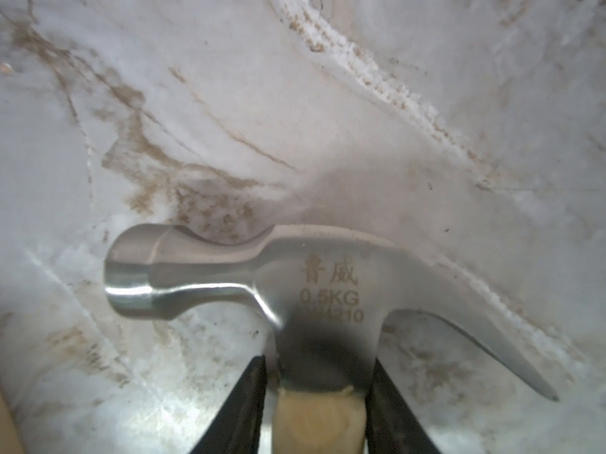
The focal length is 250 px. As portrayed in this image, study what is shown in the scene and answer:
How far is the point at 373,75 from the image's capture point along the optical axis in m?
0.096

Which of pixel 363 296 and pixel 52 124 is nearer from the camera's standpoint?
pixel 363 296

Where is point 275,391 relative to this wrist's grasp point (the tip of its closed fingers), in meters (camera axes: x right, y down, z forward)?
(-0.015, 0.007, 0.002)

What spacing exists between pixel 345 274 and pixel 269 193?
0.044 metres

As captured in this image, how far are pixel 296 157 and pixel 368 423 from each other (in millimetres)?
89

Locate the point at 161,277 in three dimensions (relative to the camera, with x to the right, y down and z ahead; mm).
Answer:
(-39, 13, 73)

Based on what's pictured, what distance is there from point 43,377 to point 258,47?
0.145 meters

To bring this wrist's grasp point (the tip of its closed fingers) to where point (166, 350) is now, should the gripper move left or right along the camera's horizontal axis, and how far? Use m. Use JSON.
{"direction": "left", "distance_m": 0.058}

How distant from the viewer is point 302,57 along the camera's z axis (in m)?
0.098

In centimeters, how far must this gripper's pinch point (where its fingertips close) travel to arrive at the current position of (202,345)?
4.5

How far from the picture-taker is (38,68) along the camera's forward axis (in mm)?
104

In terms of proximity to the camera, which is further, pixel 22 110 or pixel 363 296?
pixel 22 110

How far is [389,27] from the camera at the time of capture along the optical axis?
0.096 metres

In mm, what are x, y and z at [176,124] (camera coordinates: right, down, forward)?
(-48, -37, 101)

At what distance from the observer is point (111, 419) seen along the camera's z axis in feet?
0.337

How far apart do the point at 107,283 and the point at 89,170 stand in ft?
0.176

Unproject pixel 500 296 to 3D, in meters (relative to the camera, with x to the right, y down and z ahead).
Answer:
(0.075, 0.025, 0.094)

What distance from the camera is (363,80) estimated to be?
9.6 cm

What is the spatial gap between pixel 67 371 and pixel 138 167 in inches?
3.10

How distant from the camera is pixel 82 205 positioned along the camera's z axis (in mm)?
103

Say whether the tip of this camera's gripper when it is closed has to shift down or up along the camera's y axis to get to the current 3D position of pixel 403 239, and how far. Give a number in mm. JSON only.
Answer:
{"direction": "up", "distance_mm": 46}

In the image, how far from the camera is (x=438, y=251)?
0.312 feet

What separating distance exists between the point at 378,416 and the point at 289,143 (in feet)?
0.289

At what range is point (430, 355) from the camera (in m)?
0.095
